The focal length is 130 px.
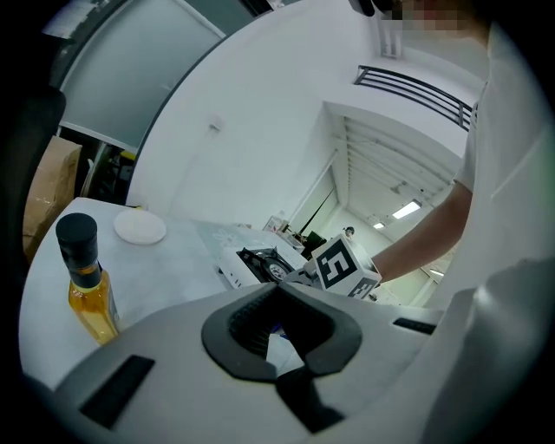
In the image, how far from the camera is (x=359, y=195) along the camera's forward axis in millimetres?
3879

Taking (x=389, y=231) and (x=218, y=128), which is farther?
(x=389, y=231)

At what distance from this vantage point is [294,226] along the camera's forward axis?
338.1 centimetres

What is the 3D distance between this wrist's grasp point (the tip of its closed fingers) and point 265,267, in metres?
0.286

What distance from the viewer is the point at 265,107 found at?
0.932m

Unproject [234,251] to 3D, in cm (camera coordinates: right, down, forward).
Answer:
(-11.8, 9.2, 36.4)

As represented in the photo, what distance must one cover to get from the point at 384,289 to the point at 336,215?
3.563 metres

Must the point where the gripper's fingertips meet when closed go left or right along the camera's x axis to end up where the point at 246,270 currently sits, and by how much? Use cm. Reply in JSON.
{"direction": "left", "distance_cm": 8.2}

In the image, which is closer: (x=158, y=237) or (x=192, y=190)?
(x=158, y=237)

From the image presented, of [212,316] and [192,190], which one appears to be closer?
[212,316]

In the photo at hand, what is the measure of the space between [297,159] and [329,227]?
4152 millimetres

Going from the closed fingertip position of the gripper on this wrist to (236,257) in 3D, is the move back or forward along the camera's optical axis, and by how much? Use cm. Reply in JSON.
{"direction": "forward", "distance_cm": 23.8}

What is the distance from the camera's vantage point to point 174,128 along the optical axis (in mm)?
610

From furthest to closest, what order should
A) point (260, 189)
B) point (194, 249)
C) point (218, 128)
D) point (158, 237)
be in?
point (260, 189)
point (218, 128)
point (194, 249)
point (158, 237)

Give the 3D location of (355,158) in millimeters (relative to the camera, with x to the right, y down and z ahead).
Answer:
(1710, -1316, 2400)

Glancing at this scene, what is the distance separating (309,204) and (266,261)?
116.57 inches

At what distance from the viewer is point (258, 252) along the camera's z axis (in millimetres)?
437

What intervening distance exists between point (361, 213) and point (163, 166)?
5.827 metres

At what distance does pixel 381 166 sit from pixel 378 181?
23.33 inches

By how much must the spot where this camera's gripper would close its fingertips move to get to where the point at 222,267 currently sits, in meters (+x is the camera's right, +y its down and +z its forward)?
(-0.154, 0.080, 0.226)

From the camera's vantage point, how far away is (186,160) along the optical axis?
78.9 cm

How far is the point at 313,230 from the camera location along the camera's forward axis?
4866mm

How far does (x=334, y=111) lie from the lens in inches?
52.88

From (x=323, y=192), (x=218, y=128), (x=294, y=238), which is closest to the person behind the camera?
(x=218, y=128)

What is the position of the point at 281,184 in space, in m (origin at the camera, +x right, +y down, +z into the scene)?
(0.083, -0.480, 1.738)

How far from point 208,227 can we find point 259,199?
1101mm

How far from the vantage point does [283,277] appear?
0.399 m
